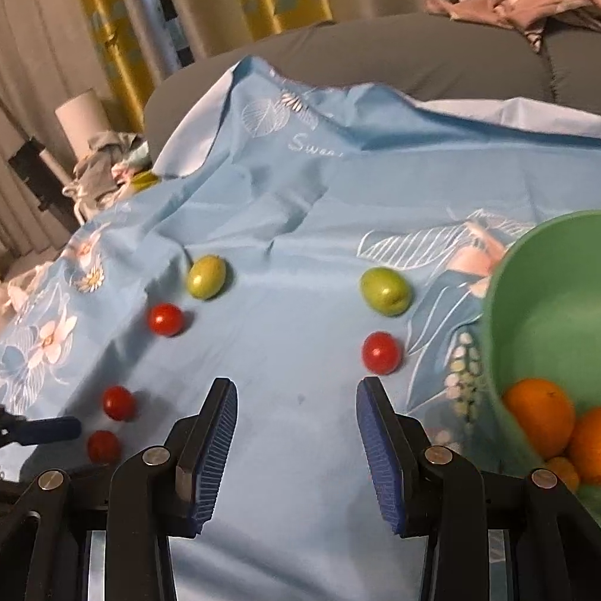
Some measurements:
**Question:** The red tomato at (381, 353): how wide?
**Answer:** 2.6cm

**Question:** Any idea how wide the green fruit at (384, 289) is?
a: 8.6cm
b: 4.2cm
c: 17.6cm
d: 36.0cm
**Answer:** b

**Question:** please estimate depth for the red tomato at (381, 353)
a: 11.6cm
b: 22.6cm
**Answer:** b

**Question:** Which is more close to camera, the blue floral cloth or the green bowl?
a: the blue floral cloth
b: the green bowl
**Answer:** b

